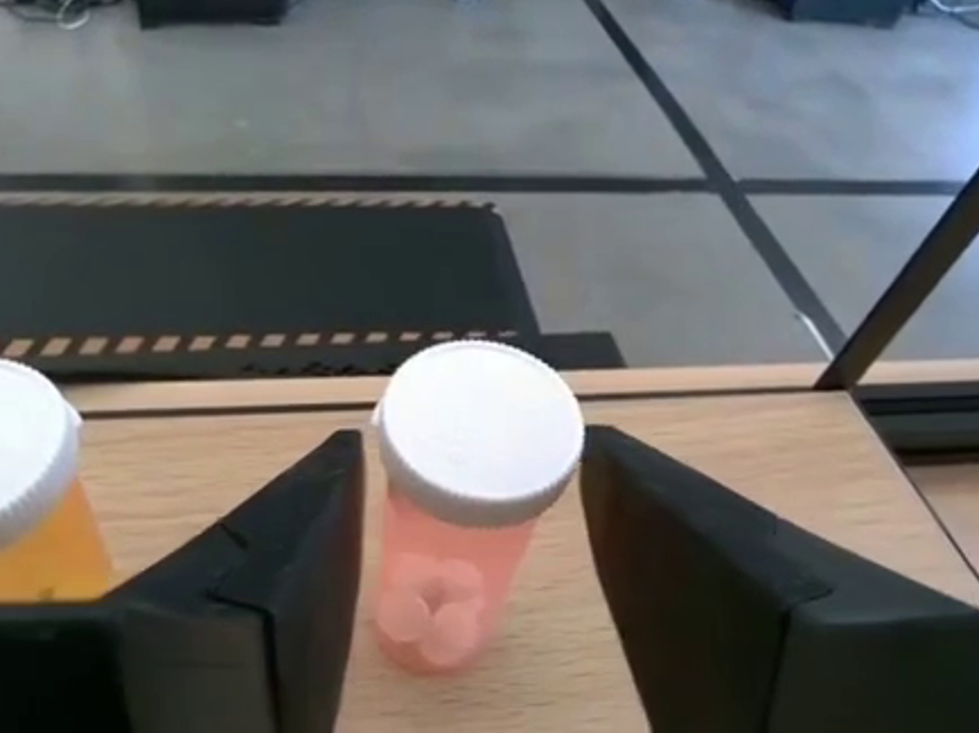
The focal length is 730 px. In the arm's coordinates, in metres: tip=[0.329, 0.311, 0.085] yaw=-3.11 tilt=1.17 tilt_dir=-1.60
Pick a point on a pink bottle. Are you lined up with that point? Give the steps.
Pink bottle: at (479, 416)
Where the gripper would land if it went straight down: (472, 461)
Offset right in the image ≈ -0.002 m
Offset up in the image ≈ -0.004 m
Image right, in the arm's axes = (cos(yaw), sin(yaw)) = (cos(-3.11), sin(-3.11)) = (-1.000, -0.032)
Image up, in the arm's axes = (-sin(yaw), cos(yaw)) = (0.032, -1.000)
Move = offset right × image right + offset up × image up = -0.002 × (-1.000, -0.032) + (-0.004) × (0.032, -1.000) = (0.002, 0.004) m
Target = tip + move = (0.329, 0.311) + (0.002, 0.004) = (0.331, 0.315) m
Distance to move = √(0.002² + 0.004²) = 0.004 m
Lined up (within 0.02 m)? 0.004 < 0.02, so yes
